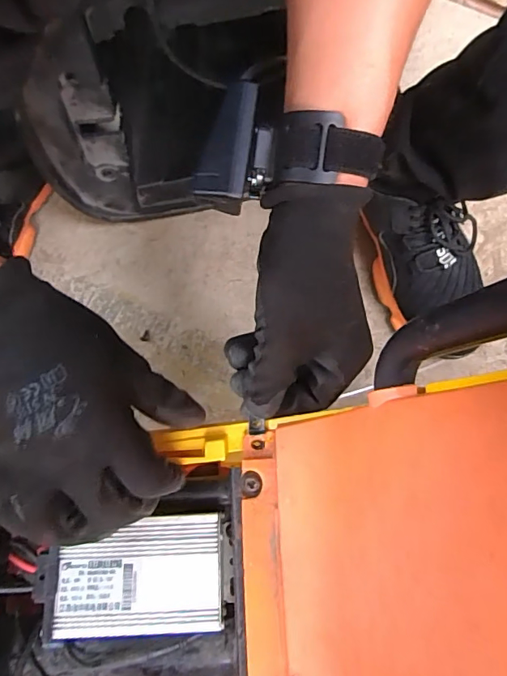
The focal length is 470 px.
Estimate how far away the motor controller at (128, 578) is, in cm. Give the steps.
Edges: (34, 589), (221, 578)
True span: about 12.0 cm
Span in the image = sqrt((221 - 34)^2 + (589 - 578)^2) = 187 px
Distance = focal length * true span / span in the image = 470 * 12.0 / 187 = 30.2 cm
